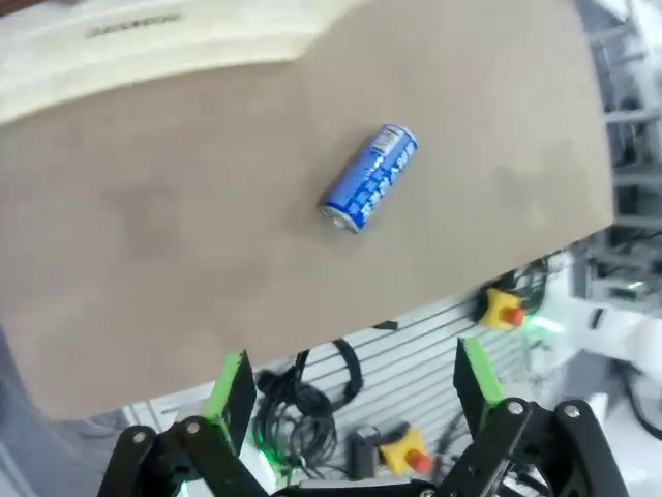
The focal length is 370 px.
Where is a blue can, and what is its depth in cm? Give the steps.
Pixel: (370, 176)
Edges: (353, 164), (389, 189)
Apparent size = √((389 − 353)² + (189 − 164)²) = 44 px
Physical size ≈ 4.9 cm
Distance = focal length × physical size / apparent size = 370 × 4.9 / 44 = 41.2 cm
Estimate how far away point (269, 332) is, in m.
0.428
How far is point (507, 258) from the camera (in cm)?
58.5
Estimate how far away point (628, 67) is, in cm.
234.4
